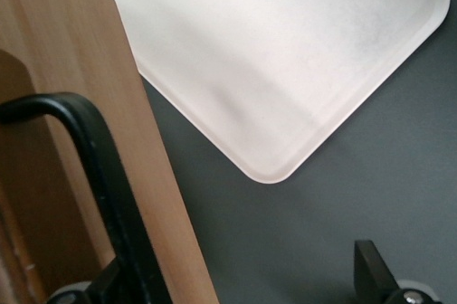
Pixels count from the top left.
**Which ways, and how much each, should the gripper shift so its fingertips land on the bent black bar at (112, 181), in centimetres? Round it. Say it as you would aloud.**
Left by four centimetres, up by four centimetres, back by four centimetres

